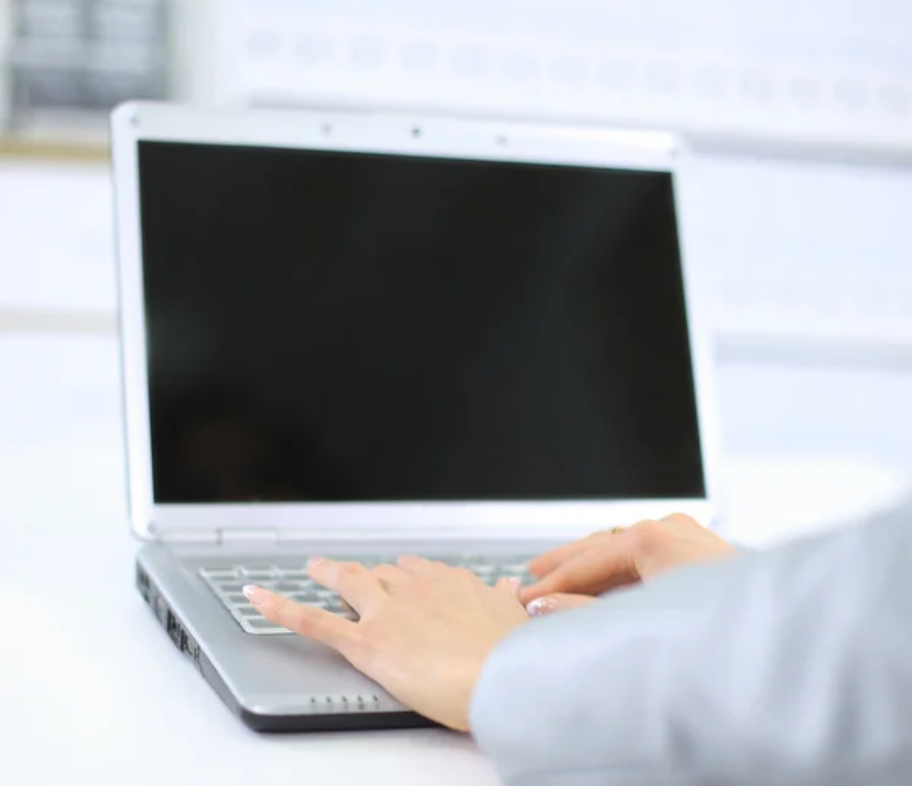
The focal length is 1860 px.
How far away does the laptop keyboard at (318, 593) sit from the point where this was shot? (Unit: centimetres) 98.6
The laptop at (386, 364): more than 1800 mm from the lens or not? no
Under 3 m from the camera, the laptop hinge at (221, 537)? yes
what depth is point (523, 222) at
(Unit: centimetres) 124.0
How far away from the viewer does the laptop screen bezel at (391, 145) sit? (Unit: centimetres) 122.5
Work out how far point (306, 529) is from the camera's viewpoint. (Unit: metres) 1.141
